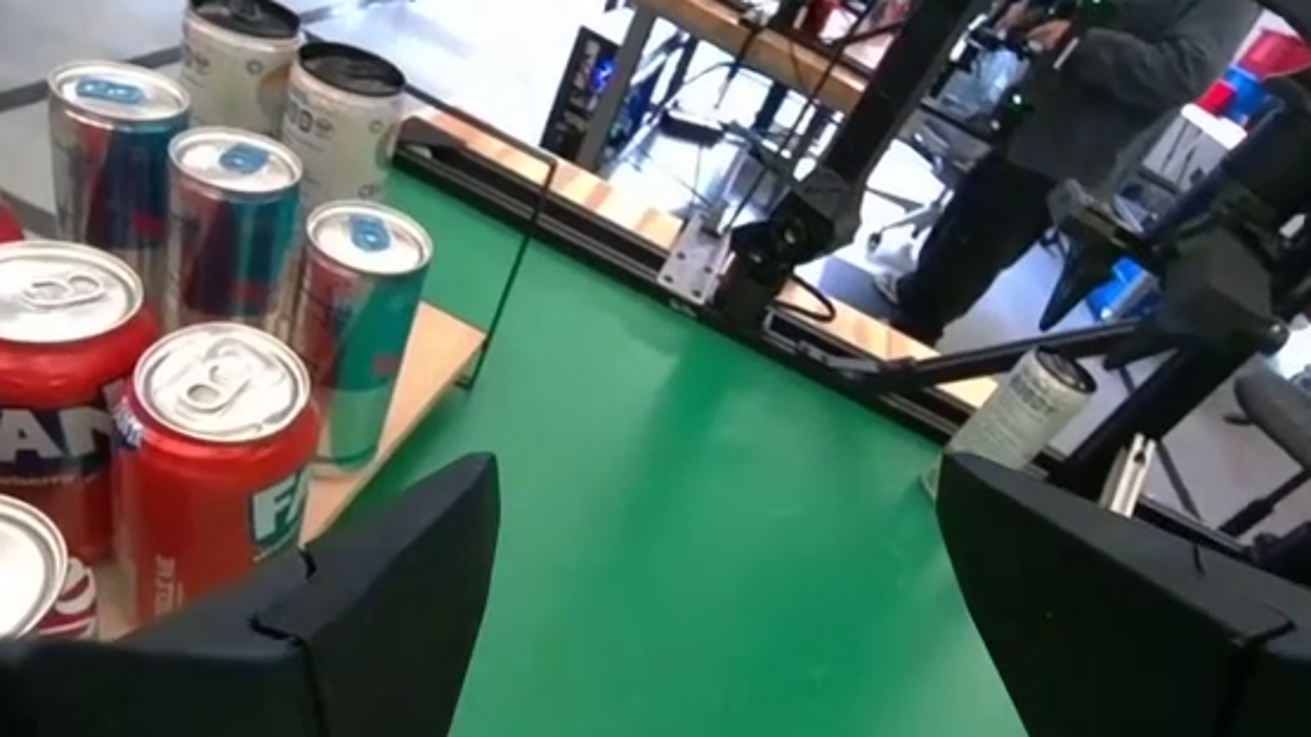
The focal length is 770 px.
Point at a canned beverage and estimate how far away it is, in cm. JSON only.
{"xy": [213, 416], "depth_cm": 24.7}
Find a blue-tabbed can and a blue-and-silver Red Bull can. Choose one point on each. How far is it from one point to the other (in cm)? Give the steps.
Blue-tabbed can: pixel (367, 256), depth ≈ 32.3 cm
Blue-and-silver Red Bull can: pixel (235, 173), depth ≈ 32.9 cm
Offset in the image plane ≈ 7.1 cm
Depth offset = 32.9 − 32.3 = 0.6 cm
Distance = √(offset in the image plane² + depth offset²) = √(7.1² + 0.6²) = 7.1 cm
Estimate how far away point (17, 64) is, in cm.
180.3
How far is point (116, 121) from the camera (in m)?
0.328
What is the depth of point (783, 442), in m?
0.656
